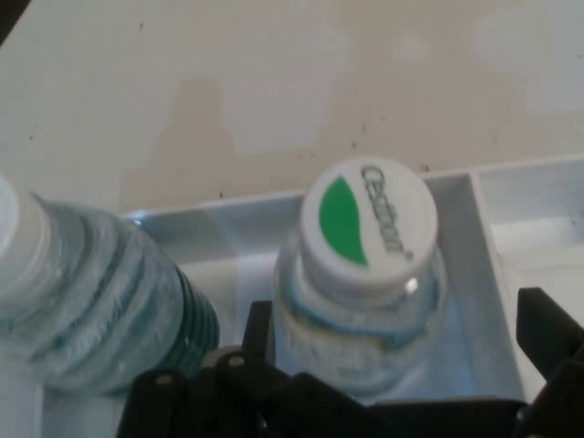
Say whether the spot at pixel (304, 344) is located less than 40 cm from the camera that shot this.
Yep.
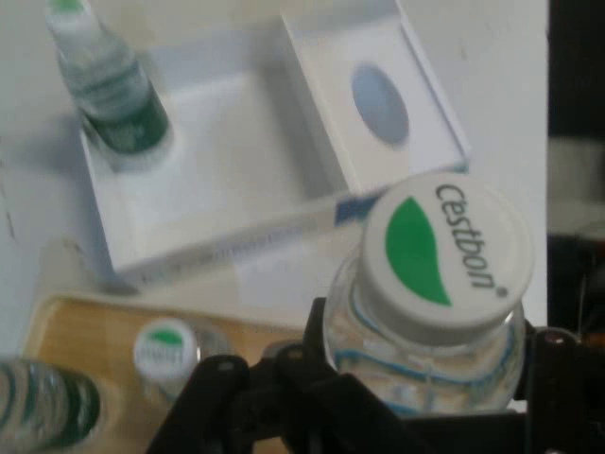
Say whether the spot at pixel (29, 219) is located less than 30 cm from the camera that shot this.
Nope.
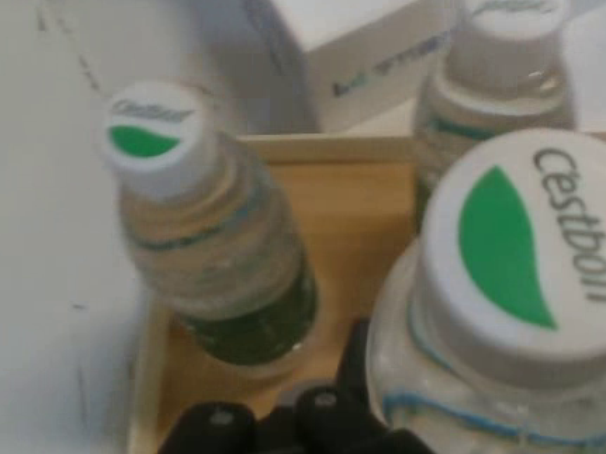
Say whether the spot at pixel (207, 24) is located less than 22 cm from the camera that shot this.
Nope.
